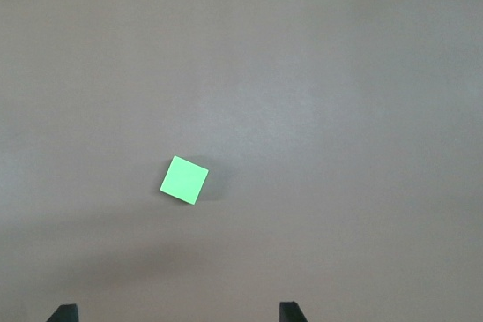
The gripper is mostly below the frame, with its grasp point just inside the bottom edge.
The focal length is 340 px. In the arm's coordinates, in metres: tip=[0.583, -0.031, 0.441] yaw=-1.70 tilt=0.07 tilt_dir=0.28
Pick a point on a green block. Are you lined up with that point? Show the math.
Green block: at (184, 181)
Spot straight below the gripper: (201, 203)
Gap right in the image ≈ -0.026 m
Gap up in the image ≈ 0.043 m
Image right, in the arm's axes = (cos(yaw), sin(yaw)) = (cos(-1.70), sin(-1.70)) = (-0.129, -0.992)
Image up, in the arm's axes = (-sin(yaw), cos(yaw)) = (0.992, -0.129)
Move = gap right × image right + gap up × image up = -0.026 × (-0.129, -0.992) + 0.043 × (0.992, -0.129) = (0.046, 0.020) m
Goal = tip + move = (0.583, -0.031) + (0.046, 0.020) = (0.629, -0.011) m
Distance to move = √(0.046² + 0.020²) = 0.050 m
Lined up (within 0.02 m)? 0.050 ≥ 0.02, so no
